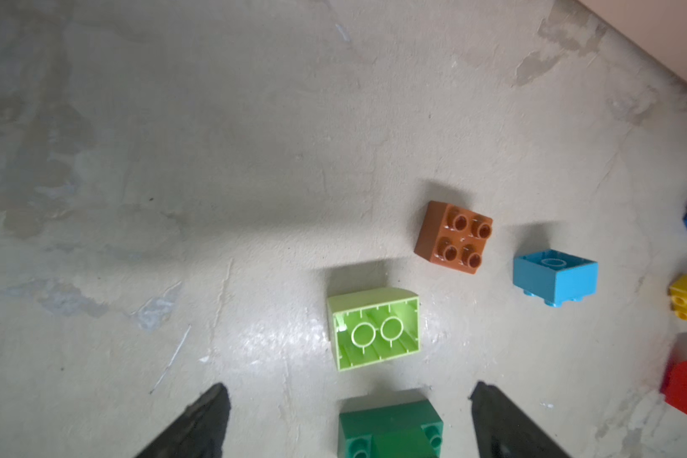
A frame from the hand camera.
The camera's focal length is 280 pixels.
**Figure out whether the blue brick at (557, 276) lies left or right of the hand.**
Right.

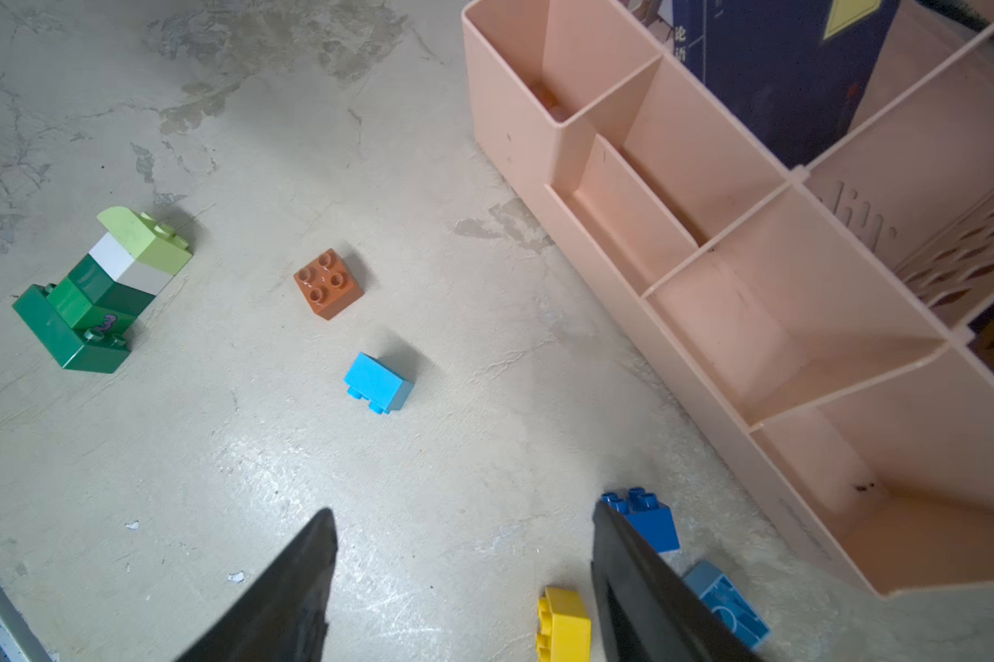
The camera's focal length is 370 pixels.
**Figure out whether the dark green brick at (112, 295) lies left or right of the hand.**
Left.

